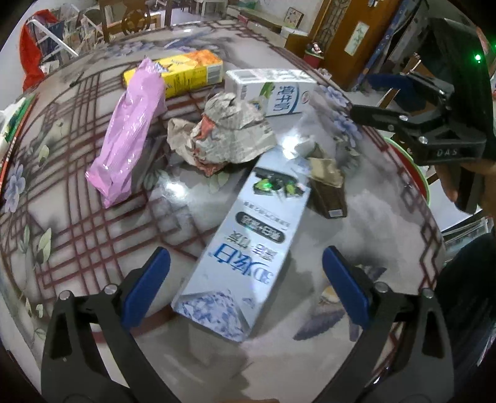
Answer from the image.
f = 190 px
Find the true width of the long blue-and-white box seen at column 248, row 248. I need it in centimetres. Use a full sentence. The span of the long blue-and-white box seen at column 248, row 248 from edge to edge is 4.8 cm.
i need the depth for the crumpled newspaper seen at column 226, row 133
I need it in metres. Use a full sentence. The crumpled newspaper seen at column 226, row 133 sits 0.139 m from the camera.
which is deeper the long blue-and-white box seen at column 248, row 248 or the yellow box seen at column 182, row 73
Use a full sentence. Of the long blue-and-white box seen at column 248, row 248 and the yellow box seen at column 182, row 73, the more distant from the viewpoint is the yellow box.
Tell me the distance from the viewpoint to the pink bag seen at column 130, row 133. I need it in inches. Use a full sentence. Measured from the camera, the pink bag seen at column 130, row 133 is 4.9 in away.
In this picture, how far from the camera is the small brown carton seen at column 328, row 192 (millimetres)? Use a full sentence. Looking through the camera, the small brown carton seen at column 328, row 192 is about 151 mm away.
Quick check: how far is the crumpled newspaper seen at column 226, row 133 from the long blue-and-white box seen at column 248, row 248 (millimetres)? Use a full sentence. The distance separating the crumpled newspaper seen at column 226, row 133 and the long blue-and-white box seen at column 248, row 248 is roughly 84 mm.
